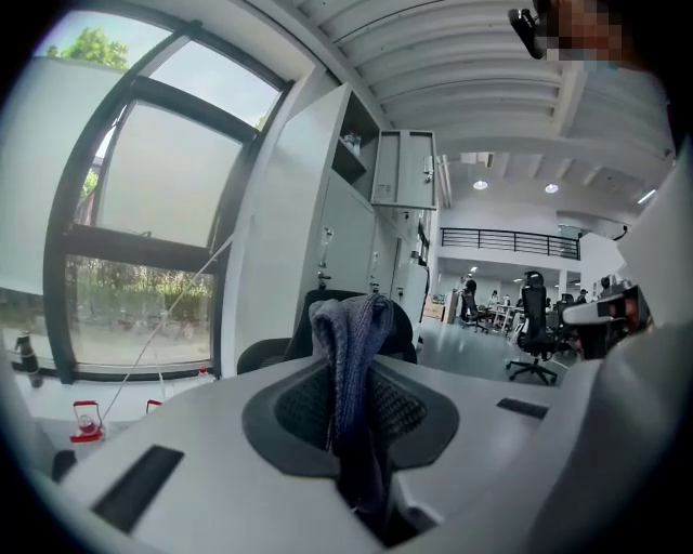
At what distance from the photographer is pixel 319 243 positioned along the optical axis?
42.7 cm

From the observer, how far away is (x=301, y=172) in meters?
0.459

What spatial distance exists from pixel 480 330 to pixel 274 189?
17.213 feet

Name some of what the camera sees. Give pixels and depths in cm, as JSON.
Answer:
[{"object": "chair", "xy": [403, 331], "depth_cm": 45.3}, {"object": "cloth", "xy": [352, 357], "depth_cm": 8.0}]

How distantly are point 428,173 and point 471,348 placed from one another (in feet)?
9.588

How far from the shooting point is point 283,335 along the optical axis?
0.408m

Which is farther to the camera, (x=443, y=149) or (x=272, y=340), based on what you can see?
(x=443, y=149)

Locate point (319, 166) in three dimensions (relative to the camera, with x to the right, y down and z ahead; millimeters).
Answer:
(-67, -304, 409)

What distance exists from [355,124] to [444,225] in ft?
23.704

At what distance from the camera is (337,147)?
1.783 ft

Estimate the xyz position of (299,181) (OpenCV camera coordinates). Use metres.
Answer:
(-0.137, -0.288, 0.459)

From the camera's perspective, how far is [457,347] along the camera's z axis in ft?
7.365

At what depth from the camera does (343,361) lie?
0.259 ft

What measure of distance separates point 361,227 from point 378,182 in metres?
0.244

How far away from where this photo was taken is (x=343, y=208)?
19.15 inches

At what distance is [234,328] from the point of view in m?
0.648

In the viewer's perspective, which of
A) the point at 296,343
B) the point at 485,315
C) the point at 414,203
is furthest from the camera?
the point at 485,315

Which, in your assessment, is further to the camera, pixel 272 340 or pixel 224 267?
pixel 224 267
